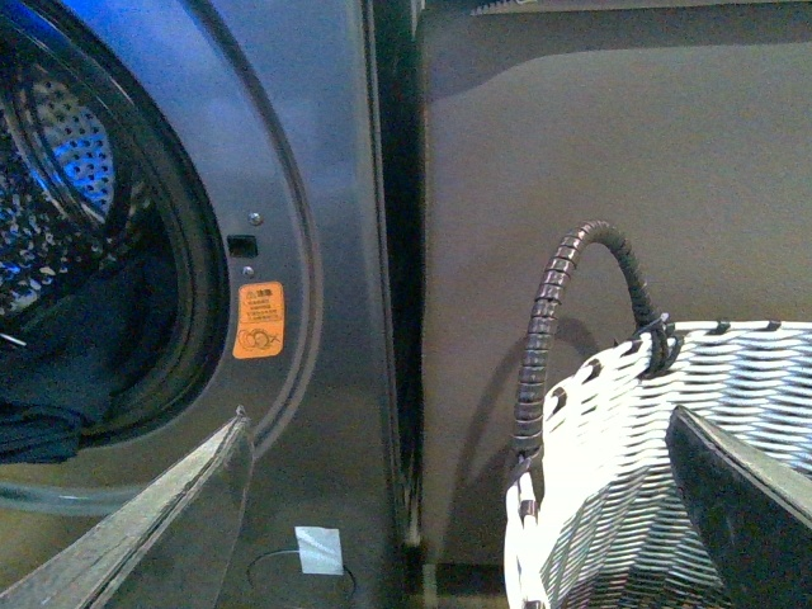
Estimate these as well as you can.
Would the tool's pointing direction hit within 37 mm of the washing machine at pixel (330, 254)?
No
Need to align with the clothes at pixel (39, 425): what's my horizontal and vertical correction? Report lengths in millimetres. Digits only. Use signs: + is left and up.
306, -214
Looking at this frame, should the TCP go left to align with the white-and-grey woven basket at pixel (685, 445)?
No
Distance the end effector must still advance to draw even with the clothes at pixel (39, 425)? Report lengths in millimetres. Digits only.
228
How far forward, along the gripper's axis, is the washing machine at pixel (330, 254) from the tips of the jaws? Report lengths in millimetres. Digits only.
215
